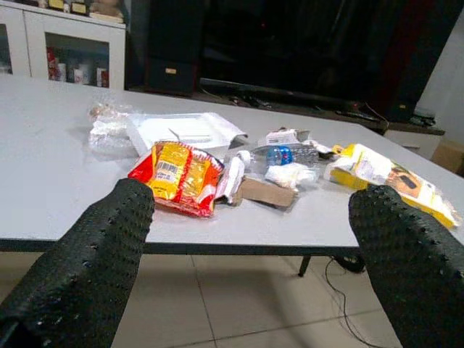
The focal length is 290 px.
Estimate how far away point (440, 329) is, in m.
0.064
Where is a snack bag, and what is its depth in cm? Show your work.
Location: (177, 175)
Opposite edges: (139, 161), (217, 190)
Size in pixels = sqrt((217 - 139)^2 + (190 - 161)^2) = 83 px
True size: about 10.7 cm
Depth = focal length * true size / size in pixels = 290 * 10.7 / 83 = 37.4 cm
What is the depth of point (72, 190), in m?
0.363
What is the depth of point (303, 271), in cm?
127.2
